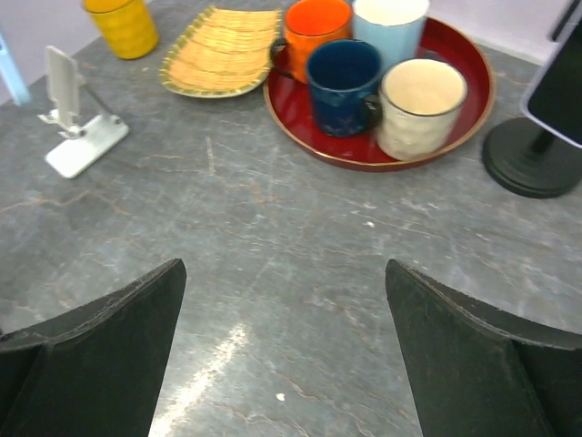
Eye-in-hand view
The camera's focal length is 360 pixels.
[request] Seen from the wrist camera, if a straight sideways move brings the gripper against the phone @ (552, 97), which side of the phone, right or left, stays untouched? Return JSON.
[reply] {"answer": "right"}
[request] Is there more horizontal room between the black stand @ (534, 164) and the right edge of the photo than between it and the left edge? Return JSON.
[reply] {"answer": "no"}
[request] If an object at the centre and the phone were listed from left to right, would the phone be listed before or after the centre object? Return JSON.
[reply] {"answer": "after"}
